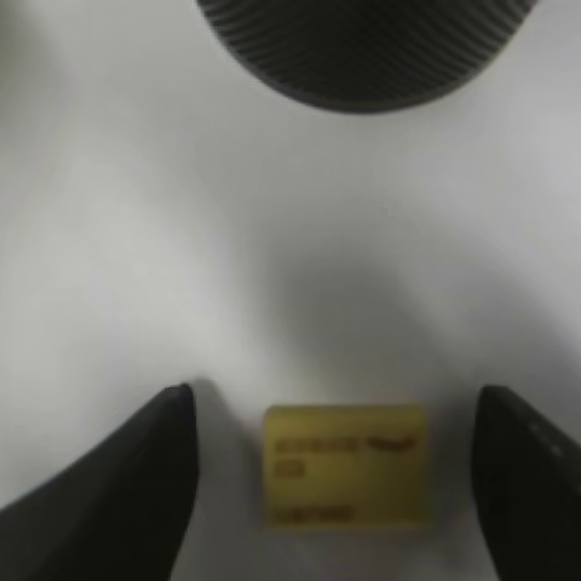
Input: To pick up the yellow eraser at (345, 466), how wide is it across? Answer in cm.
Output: 2.2 cm.
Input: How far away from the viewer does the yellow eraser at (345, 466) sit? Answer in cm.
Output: 11.1 cm.
